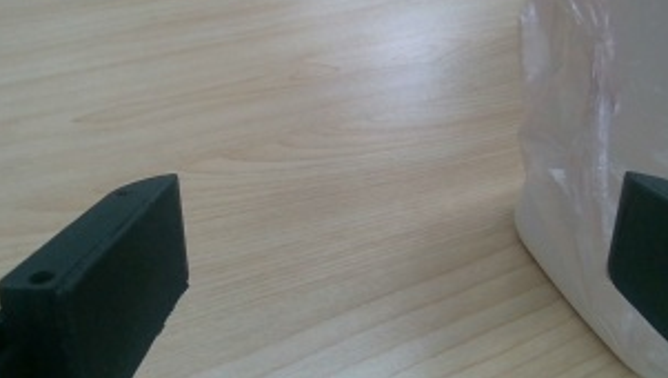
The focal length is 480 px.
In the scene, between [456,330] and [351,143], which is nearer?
[456,330]

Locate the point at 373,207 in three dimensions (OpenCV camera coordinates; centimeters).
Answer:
(2.0, 0.9, 23.5)

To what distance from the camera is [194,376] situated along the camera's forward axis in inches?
7.12

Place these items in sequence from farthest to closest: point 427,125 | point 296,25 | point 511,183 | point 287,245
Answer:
point 296,25
point 427,125
point 511,183
point 287,245

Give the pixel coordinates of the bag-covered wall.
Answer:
(651, 67)

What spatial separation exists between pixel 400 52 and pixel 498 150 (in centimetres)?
9.9

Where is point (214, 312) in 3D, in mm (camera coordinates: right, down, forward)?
(-48, 50, 197)

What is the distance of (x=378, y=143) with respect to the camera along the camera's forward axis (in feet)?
0.861

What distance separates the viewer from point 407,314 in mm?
201

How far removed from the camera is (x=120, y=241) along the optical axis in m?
0.073

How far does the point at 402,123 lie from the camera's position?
0.895ft

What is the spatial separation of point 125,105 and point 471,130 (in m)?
0.198

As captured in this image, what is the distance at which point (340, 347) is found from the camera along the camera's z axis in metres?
0.190

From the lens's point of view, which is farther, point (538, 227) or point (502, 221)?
point (502, 221)

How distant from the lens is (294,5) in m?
0.348

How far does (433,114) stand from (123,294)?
0.764 ft

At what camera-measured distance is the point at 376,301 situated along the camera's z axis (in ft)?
0.668
